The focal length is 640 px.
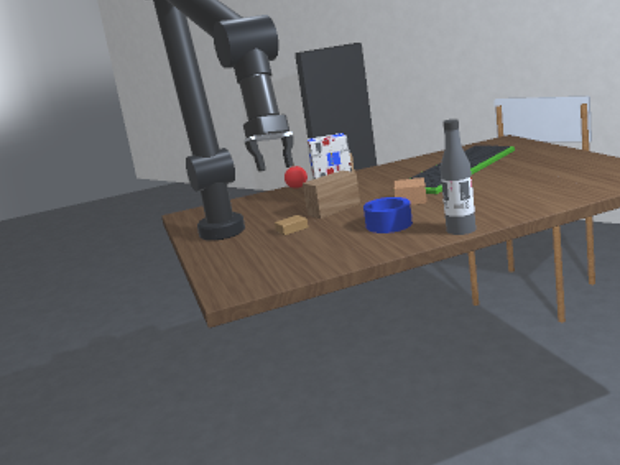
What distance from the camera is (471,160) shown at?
177.1 centimetres

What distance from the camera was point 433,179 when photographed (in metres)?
1.640

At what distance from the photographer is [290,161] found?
113.3 cm

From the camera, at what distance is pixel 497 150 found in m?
1.829

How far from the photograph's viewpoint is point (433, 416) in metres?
2.183

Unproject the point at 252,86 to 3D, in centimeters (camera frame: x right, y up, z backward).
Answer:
(-10.0, 25.4, -109.2)

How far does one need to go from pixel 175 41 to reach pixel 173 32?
2.2 cm

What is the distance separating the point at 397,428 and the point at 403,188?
0.985 metres

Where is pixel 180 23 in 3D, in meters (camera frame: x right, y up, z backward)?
(-0.295, 0.473, -1.416)

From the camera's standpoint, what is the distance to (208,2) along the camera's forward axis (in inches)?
47.18

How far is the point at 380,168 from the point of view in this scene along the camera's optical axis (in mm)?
1901

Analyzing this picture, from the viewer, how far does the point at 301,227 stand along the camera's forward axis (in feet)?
4.832

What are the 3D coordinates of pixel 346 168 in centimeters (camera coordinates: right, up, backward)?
(9.2, 16.5, -162.5)

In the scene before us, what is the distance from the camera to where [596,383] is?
7.239 feet

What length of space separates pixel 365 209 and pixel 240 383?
4.550 ft

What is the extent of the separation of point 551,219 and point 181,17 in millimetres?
926
